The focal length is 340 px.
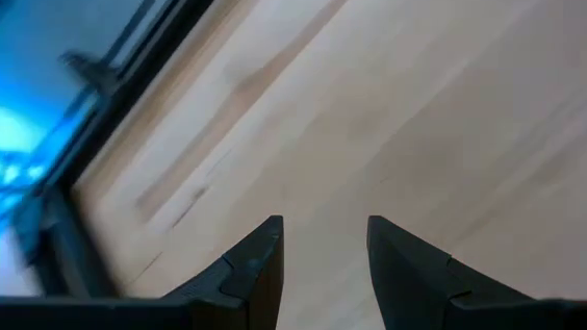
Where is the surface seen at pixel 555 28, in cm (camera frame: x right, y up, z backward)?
(13.4, 7.0, -17.1)

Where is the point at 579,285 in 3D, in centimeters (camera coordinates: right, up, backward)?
(13.6, -5.7, -15.4)

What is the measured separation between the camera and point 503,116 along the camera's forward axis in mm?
177

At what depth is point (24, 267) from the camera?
32.4 centimetres

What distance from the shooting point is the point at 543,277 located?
0.527 ft

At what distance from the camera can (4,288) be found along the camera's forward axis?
363 millimetres

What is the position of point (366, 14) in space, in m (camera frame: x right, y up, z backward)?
(0.047, 0.097, -0.218)

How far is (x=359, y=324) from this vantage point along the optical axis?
0.198 m

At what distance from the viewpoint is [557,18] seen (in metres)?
0.171

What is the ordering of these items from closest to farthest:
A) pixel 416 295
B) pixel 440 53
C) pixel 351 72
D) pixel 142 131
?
pixel 416 295 → pixel 440 53 → pixel 351 72 → pixel 142 131

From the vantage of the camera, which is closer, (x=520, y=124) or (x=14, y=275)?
(x=520, y=124)

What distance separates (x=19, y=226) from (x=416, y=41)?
390 mm

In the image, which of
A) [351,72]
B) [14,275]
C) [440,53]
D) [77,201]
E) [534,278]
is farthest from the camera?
[14,275]

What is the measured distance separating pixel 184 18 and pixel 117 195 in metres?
0.166

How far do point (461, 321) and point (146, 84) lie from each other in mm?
307

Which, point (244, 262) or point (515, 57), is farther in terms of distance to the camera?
point (515, 57)

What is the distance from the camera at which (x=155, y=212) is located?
0.282 metres

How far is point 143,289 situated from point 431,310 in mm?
275

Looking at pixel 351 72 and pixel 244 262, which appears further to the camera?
pixel 351 72

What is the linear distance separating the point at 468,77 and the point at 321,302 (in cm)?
15.9

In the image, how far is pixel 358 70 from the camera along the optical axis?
0.216 m

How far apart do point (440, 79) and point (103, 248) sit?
0.308 metres

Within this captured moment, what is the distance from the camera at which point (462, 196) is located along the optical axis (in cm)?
18.1
